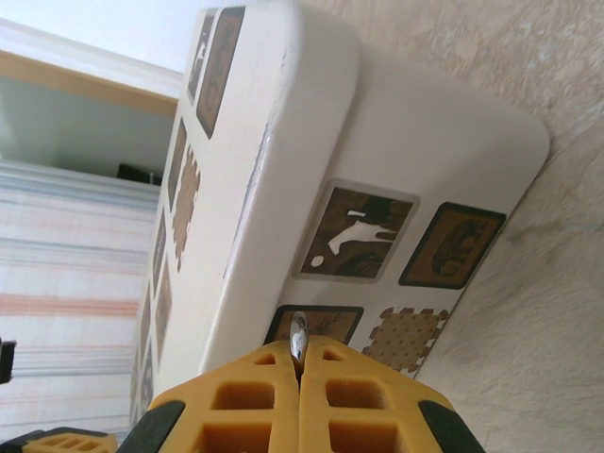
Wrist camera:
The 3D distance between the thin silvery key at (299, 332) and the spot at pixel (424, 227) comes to four centimetres.
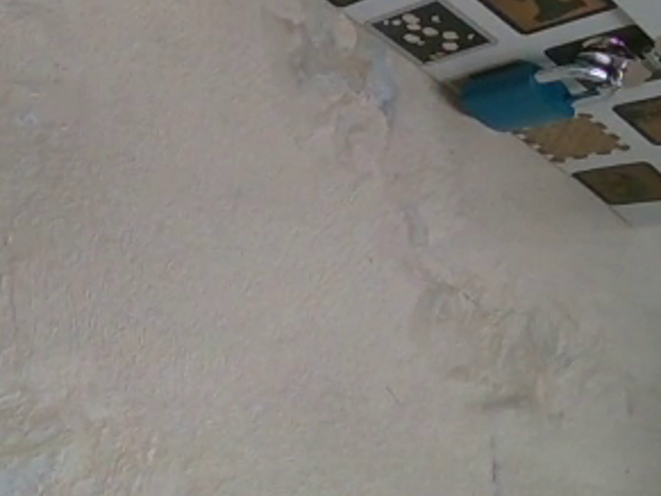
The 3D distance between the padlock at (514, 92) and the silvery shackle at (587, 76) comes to two centimetres.
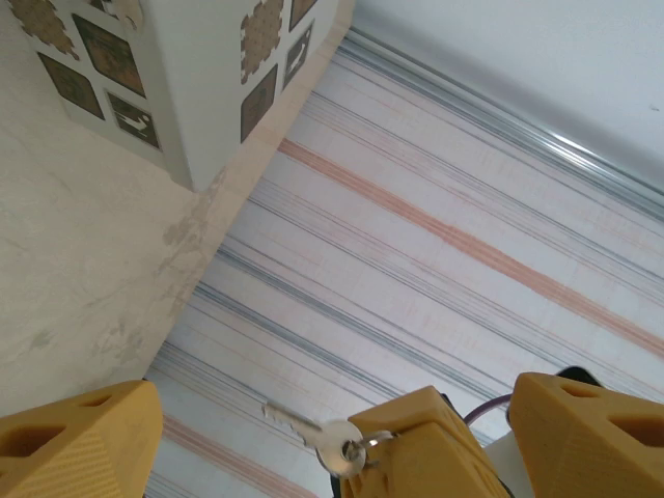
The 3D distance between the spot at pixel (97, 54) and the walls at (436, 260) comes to sixty-five centimetres.
